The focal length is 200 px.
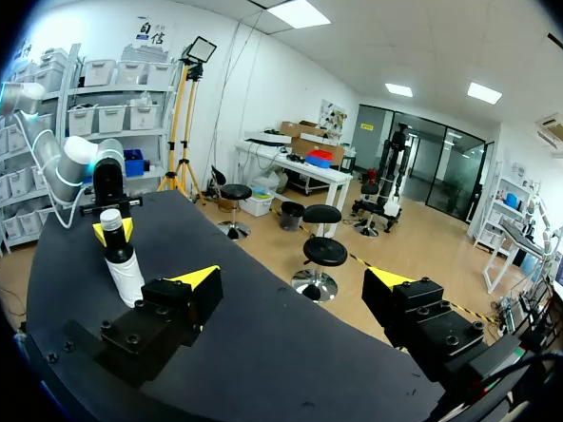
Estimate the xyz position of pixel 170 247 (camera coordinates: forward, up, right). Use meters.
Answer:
(0.491, -0.104, -0.309)

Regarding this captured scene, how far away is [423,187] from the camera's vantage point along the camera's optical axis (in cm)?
420.1

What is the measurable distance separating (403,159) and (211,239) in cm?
332.9

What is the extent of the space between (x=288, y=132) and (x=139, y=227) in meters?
3.13

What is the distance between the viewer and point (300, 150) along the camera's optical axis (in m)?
3.13

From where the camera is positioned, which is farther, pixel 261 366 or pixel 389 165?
pixel 389 165

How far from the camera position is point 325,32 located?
189.2cm

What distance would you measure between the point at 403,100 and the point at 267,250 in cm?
482.6

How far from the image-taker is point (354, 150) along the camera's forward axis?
4.60 metres

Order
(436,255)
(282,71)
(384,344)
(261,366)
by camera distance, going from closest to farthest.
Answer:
(261,366)
(384,344)
(436,255)
(282,71)

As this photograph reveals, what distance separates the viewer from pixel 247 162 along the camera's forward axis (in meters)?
3.00

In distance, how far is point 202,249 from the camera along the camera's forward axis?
0.52 m

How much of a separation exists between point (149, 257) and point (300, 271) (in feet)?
4.50

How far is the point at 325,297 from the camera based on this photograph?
1.41 m

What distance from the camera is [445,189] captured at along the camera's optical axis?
378.2 cm

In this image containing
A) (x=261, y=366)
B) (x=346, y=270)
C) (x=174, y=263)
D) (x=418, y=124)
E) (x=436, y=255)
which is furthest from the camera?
(x=418, y=124)

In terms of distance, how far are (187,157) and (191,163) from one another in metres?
0.11

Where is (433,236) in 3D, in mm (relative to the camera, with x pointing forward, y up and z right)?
(2748, -476, 2626)

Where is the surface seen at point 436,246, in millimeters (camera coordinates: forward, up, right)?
(2400, -589, 2378)

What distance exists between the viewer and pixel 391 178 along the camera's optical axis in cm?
290.7

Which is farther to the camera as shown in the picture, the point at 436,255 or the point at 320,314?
the point at 436,255

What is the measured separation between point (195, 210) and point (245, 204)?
187.4 centimetres

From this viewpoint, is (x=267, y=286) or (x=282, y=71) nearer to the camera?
(x=267, y=286)
